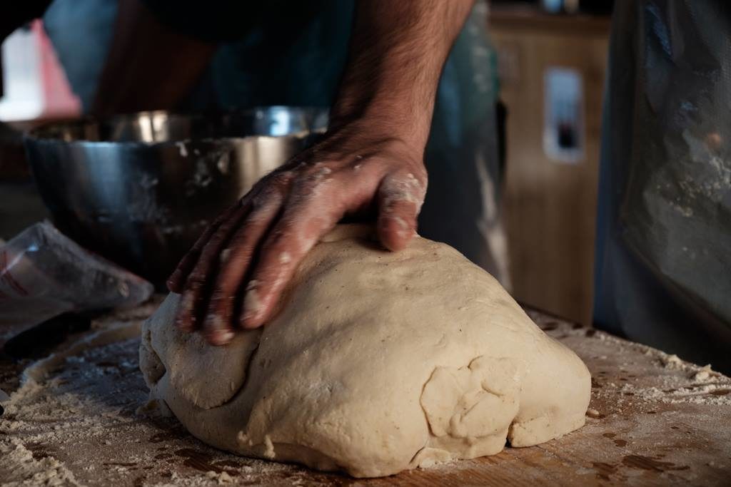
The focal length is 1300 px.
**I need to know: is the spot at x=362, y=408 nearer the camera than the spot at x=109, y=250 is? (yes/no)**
Yes.

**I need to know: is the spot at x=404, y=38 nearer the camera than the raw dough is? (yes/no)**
No.

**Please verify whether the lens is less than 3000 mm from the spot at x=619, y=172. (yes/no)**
Yes.

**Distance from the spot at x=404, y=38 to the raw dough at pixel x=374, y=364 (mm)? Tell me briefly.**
About 356 mm apart.

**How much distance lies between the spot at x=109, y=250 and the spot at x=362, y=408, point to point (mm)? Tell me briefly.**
Best guess: 526 mm.

